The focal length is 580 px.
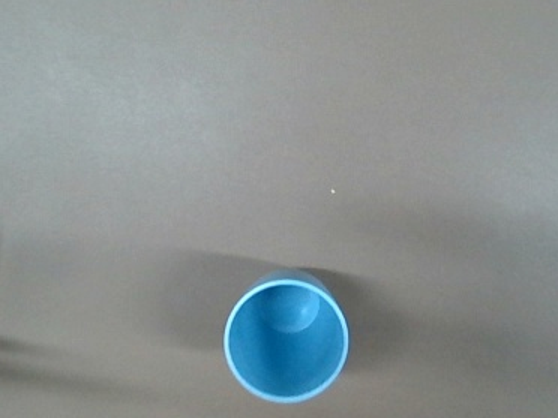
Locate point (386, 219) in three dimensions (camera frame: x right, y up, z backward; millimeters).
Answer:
(85, -9, -455)

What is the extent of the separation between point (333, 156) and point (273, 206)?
60mm

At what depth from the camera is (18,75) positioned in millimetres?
454

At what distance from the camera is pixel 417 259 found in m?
0.457

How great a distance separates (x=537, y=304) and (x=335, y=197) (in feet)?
0.614

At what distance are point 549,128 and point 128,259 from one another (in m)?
0.346

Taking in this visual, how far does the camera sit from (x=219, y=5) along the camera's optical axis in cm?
44.6

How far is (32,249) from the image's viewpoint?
1.525ft

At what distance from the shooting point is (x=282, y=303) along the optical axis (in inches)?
18.18

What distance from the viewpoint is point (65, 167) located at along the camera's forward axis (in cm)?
45.9

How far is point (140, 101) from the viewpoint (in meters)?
0.453

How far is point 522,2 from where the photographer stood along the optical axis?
0.439 meters

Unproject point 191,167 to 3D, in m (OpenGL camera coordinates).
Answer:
(-0.067, 0.032, -0.456)

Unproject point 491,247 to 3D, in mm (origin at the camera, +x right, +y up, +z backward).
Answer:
(169, -31, -455)

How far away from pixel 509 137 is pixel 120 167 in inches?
11.90

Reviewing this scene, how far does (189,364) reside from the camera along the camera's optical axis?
469 millimetres

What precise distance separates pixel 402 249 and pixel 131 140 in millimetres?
228

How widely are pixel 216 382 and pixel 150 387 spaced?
0.054 metres
